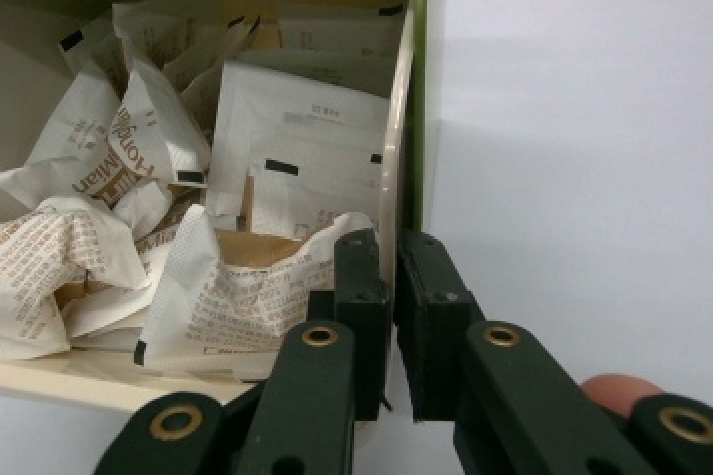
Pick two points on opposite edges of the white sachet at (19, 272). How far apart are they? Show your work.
True span ≈ 3.3 cm
Edge pixels: (1, 226), (52, 352)
Span in pixels = sqrt((52 - 1)^2 + (352 - 226)^2) = 136 px
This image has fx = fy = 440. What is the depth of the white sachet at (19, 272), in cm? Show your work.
Depth = focal length * true span / span in pixels = 440 * 3.3 / 136 = 10.7 cm
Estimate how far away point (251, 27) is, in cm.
17.3
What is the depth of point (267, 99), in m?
0.127
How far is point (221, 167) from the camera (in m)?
0.131
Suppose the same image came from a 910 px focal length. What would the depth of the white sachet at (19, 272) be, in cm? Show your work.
Depth = focal length * true span / span in pixels = 910 * 3.3 / 136 = 22.1 cm
